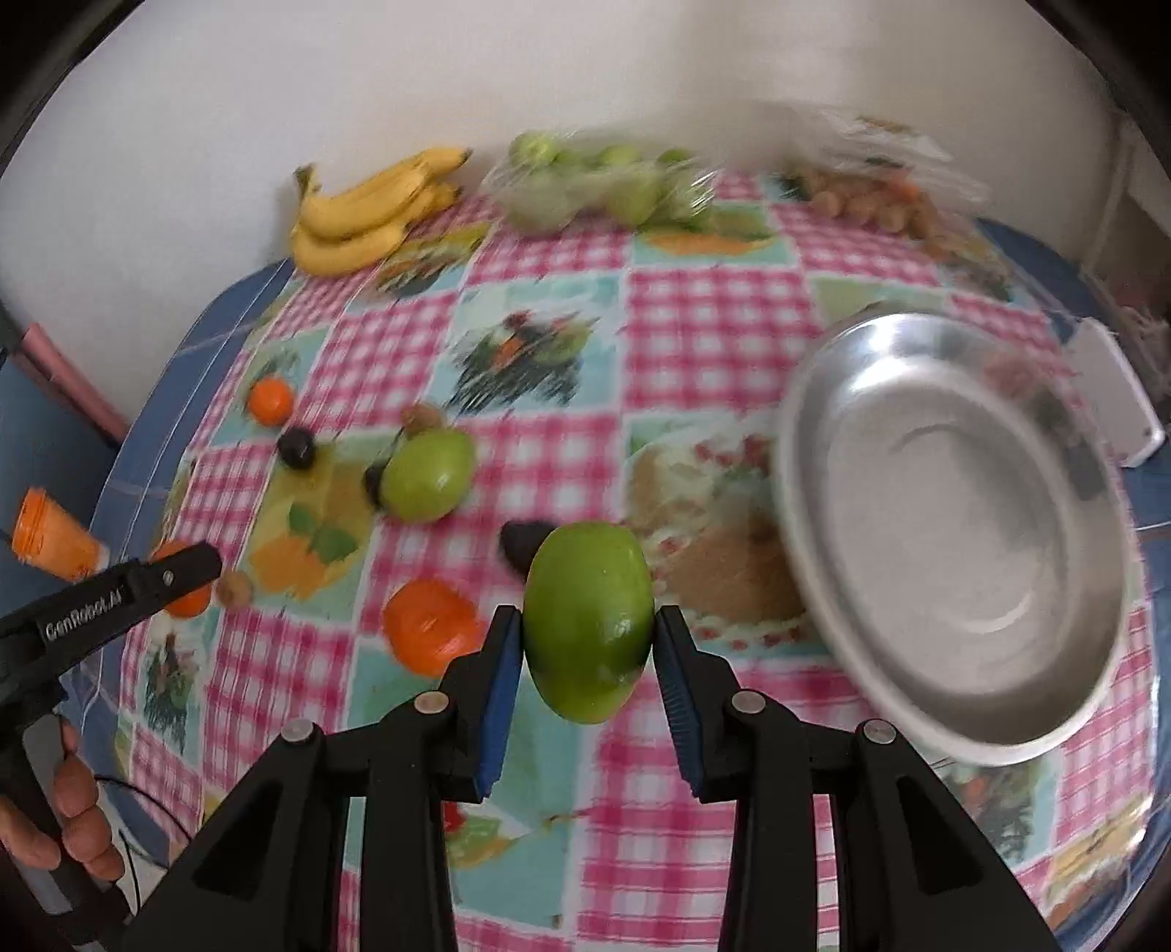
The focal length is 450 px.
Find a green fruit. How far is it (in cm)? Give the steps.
Location: (587, 589)
Edges: (523, 622), (652, 622)
Size in the image = 652 - 523 = 129 px
Real size: about 3.4 cm
Distance from the camera = focal length * real size / size in the image = 450 * 3.4 / 129 = 11.9 cm
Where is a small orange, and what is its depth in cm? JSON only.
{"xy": [270, 398], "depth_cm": 27.0}
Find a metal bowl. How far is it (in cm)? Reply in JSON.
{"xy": [949, 507], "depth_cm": 17.3}
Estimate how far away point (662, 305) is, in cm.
26.3
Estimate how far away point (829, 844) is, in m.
0.12
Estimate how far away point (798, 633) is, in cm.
16.7
